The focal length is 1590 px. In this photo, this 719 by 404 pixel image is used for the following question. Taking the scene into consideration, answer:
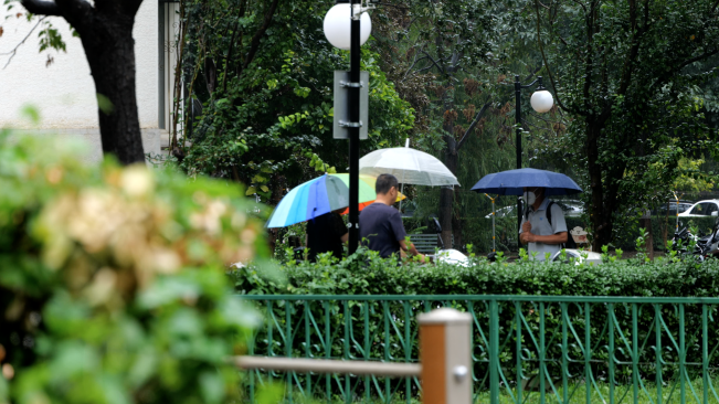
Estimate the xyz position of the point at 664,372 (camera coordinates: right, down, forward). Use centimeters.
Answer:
(277, 155, 1442)

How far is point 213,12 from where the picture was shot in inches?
943

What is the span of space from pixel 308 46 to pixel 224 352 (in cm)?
2486

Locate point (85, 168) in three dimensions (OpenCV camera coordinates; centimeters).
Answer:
(-58, -7, 338)

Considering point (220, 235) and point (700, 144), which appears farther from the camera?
point (700, 144)

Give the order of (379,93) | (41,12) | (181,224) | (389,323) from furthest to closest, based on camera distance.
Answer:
(379,93)
(389,323)
(41,12)
(181,224)

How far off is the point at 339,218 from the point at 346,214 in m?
4.59

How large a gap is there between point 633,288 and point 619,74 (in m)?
9.97

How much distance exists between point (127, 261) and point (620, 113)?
771 inches

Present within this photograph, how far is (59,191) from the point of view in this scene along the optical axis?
3.10 m

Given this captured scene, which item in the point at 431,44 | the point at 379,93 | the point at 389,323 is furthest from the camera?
the point at 431,44

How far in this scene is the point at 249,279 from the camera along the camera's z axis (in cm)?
1150

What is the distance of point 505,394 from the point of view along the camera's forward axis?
13.4 metres

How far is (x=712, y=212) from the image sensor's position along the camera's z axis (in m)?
65.8

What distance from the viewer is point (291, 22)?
2456 centimetres

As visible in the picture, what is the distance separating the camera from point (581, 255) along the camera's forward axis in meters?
14.8

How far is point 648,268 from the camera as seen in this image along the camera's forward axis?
1438cm

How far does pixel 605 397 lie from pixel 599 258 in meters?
4.67

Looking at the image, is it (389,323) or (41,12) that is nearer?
(41,12)

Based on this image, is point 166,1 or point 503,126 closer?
point 166,1

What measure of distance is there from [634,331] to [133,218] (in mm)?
7262

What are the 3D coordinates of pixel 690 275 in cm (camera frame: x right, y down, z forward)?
(301, 67, 1444)

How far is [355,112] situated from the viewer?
590 inches
